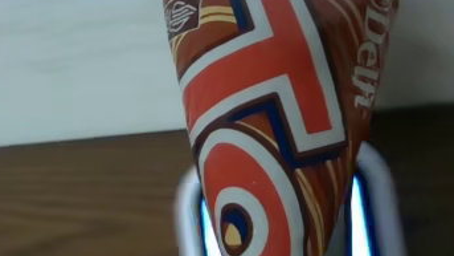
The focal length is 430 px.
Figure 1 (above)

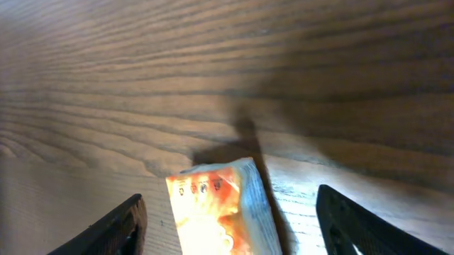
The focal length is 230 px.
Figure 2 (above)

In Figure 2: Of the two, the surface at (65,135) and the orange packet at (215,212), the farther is the surface at (65,135).
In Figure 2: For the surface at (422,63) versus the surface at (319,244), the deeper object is the surface at (319,244).
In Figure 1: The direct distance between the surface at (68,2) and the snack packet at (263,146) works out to 17 cm.
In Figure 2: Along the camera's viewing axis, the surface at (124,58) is 18 cm out.
